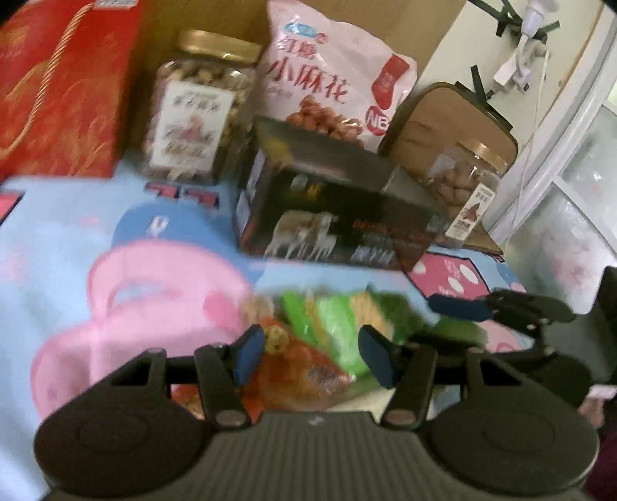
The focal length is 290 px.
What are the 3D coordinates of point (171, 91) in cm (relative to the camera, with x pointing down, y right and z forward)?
(-14.7, -12.2, 18.9)

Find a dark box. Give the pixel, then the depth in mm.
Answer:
(332, 216), 223 mm

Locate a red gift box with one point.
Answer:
[66, 89]

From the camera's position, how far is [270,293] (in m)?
0.207

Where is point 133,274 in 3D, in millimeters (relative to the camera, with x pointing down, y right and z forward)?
(6, -121, 164)

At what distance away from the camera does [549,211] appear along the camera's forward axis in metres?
0.514

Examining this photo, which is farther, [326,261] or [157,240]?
[326,261]

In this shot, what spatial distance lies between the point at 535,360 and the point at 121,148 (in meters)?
0.404

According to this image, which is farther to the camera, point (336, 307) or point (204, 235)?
point (204, 235)

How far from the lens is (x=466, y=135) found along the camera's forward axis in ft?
1.466

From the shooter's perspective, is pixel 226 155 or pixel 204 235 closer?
pixel 204 235

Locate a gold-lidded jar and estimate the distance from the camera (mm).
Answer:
(197, 108), 209 mm

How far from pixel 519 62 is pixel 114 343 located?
0.641 meters

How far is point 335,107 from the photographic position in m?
0.295

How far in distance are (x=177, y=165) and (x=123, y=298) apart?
151 millimetres

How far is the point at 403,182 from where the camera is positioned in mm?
285

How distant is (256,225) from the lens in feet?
0.684

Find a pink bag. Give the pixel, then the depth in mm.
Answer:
[332,85], 281 mm

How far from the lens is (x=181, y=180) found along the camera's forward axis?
0.838 feet

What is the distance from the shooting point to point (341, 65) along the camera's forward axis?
27.6 cm

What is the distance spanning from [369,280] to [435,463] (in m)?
0.232
